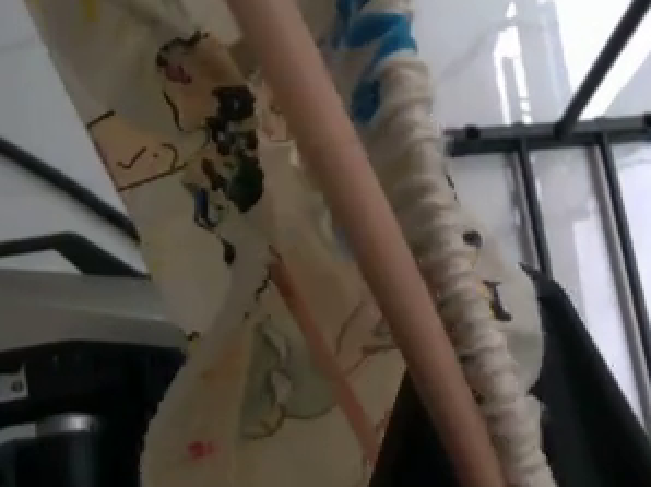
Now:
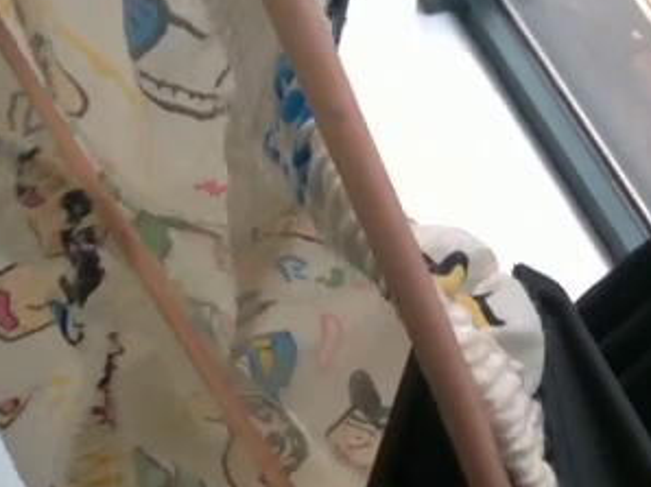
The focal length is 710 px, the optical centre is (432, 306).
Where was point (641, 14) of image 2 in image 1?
out of view
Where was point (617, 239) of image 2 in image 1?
out of view
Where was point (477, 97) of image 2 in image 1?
out of view
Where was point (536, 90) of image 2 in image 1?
out of view
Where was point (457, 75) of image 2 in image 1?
out of view
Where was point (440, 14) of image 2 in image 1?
out of view
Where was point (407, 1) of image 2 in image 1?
out of view
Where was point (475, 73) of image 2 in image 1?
out of view
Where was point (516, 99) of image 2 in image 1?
out of view
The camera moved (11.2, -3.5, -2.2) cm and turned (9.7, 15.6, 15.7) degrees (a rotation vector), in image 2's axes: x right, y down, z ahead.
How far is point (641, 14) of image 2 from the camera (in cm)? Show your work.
In image 1: out of view, so can't triangulate
Depth ≈ 130.0 cm
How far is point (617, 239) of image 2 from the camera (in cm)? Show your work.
In image 1: out of view, so can't triangulate
Depth ≈ 145.7 cm
